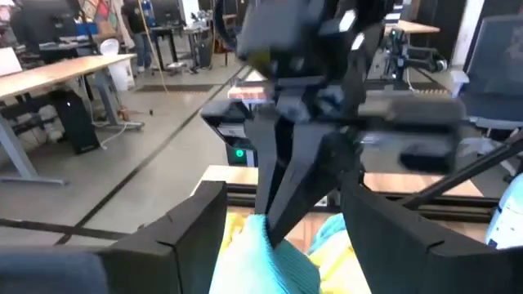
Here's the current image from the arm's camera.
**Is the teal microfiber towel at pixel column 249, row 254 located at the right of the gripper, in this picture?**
nope

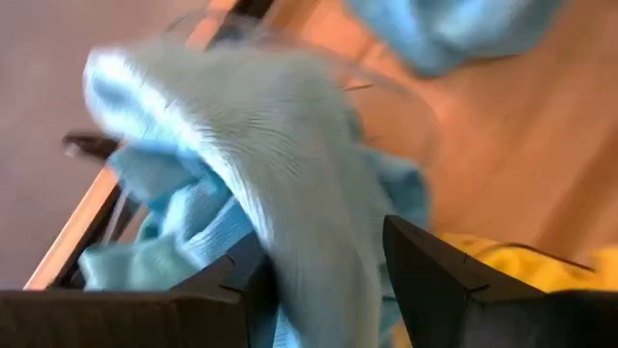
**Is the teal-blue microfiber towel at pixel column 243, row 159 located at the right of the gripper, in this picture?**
nope

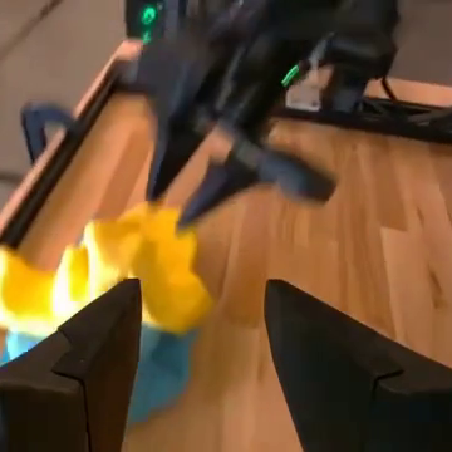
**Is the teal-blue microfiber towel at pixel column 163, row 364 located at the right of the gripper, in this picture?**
nope

